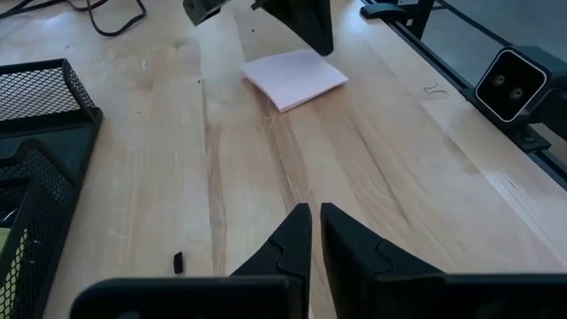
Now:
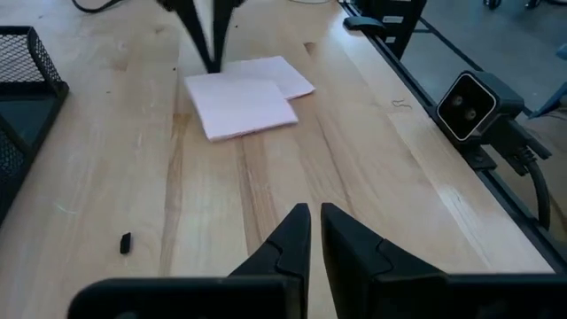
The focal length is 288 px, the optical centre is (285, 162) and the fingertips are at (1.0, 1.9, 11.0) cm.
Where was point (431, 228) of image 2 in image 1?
[488, 218]
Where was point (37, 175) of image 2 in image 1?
[85, 205]
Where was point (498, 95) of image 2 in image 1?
[548, 69]
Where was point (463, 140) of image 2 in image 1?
[510, 121]
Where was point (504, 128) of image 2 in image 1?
[559, 104]
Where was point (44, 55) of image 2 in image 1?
[78, 84]
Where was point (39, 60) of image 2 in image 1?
[74, 90]
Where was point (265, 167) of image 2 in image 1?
[303, 171]
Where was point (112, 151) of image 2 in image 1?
[151, 171]
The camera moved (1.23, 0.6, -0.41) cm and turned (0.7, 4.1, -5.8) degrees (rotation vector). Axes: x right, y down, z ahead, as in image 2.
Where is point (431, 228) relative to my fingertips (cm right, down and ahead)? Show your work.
In image 1: (488, 218)
Lens distortion: small
With the camera's turn undone = (488, 218) rotated by (-0.7, -4.1, 5.8) degrees = (453, 237)
Shift in x = 453 - 431 = 22 px
Pixels from centre = 453 - 285 = 168 px
Depth = (focal length · move right - pixels from centre · move ahead) / shift = (288 · 1.23 - 168 · (-0.41)) / 22 = (354.24 - (-68.88)) / 22 = 423.12 / 22 = 19.2 cm
Right of the camera = (x - centre x) · depth / focal length = (431 - 285) · 19.2 / 288 = 9.7 cm
Down from the camera = (y - centre y) · depth / focal length = (228 - 162) · 19.2 / 288 = 4.4 cm
Offset = (right, down, depth) - fingertips = (9.7, 4.4, 19.2) - (1.0, 1.9, 11.0) = (8.7, 2.5, 8.2) cm
Between the fingers? no
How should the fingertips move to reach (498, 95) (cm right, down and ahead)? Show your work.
In image 1: (548, 69)
Lens distortion: small
With the camera's turn undone = (548, 69) rotated by (-0.7, -4.1, 5.8) degrees = (519, 103)
Shift in x = 519 - 498 = 21 px
Pixels from centre = 519 - 285 = 234 px
Depth = (focal length · move right - pixels from centre · move ahead) / shift = (288 · 1.23 - 234 · (-0.41)) / 21 = (354.24 - (-95.94)) / 21 = 450.18 / 21 = 21.4 cm
Right of the camera ≈ 16.0 cm
Down from the camera ≈ -5.1 cm
Offset = (right, down, depth) - fingertips = (16.0, -5.1, 21.4) - (1.0, 1.9, 11.0) = (15.0, -7.0, 10.4) cm
Between the fingers? no
